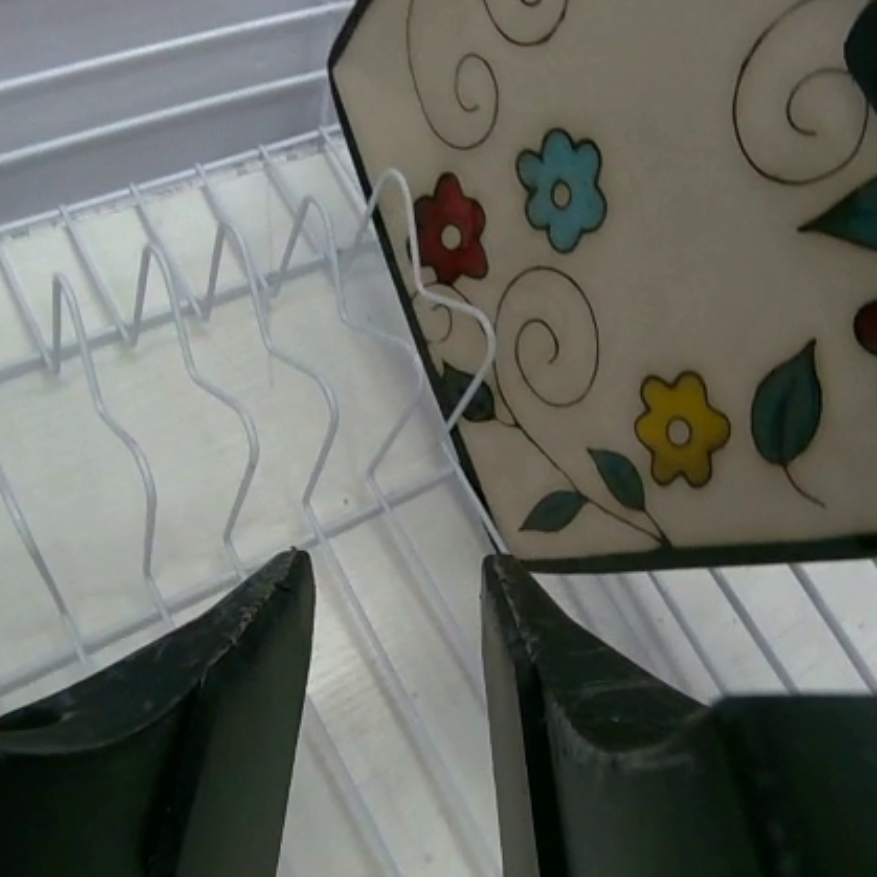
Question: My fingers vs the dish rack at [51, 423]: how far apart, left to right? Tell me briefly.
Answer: Roughly 0.136 m to the left for the dish rack.

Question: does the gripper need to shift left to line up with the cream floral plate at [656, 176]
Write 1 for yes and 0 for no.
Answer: 0

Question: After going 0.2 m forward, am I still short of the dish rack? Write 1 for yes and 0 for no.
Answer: 0

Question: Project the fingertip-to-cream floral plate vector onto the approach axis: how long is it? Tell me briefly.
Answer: The cream floral plate: 0.122 m.

